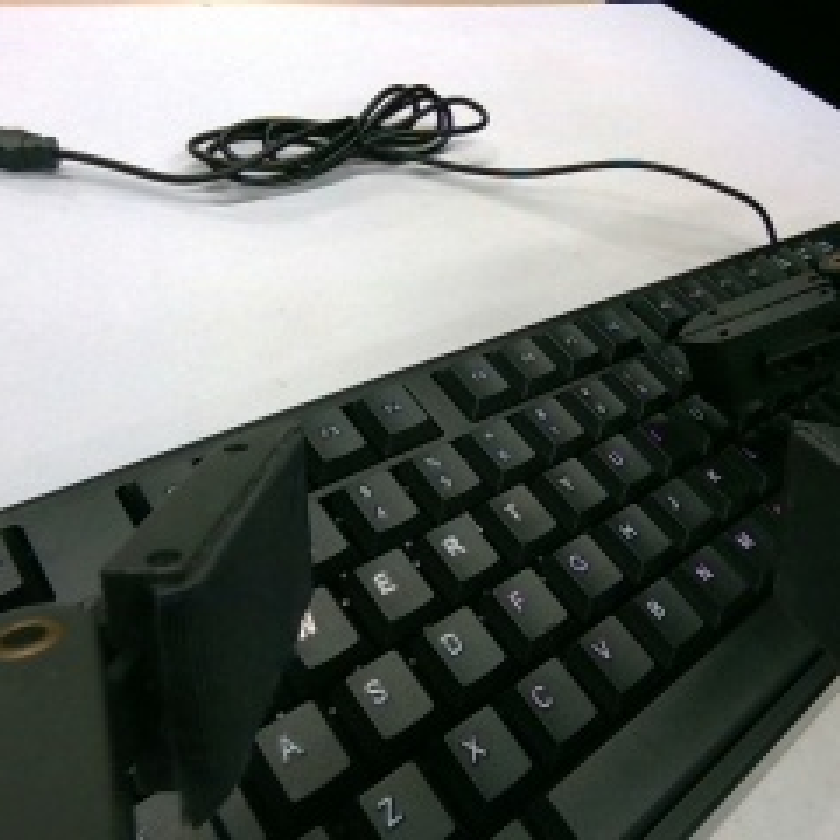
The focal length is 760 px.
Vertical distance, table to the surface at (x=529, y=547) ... 2.1 centimetres
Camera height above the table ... 16.1 centimetres
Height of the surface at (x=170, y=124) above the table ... 0.0 centimetres
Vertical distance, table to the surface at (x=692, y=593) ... 1.8 centimetres
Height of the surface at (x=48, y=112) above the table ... 0.0 centimetres
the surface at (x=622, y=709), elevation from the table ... 1.6 centimetres
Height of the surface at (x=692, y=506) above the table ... 2.1 centimetres
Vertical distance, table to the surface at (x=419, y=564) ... 1.7 centimetres
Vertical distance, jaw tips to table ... 8.0 centimetres
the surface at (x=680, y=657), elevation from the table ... 1.7 centimetres
